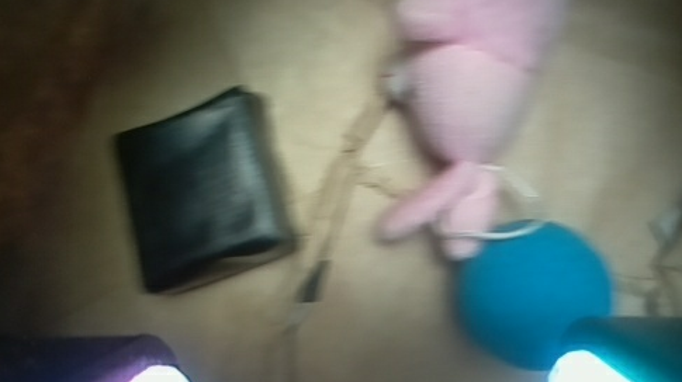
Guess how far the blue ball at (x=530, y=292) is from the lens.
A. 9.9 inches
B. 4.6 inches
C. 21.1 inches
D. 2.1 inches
B

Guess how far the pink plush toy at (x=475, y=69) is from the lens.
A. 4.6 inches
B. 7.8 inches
A

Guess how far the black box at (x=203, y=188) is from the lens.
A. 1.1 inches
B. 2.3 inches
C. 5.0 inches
C

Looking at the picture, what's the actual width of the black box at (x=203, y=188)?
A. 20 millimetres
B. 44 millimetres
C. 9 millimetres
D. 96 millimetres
B

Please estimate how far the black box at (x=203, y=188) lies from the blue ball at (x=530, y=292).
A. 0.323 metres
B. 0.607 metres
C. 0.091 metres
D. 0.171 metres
C

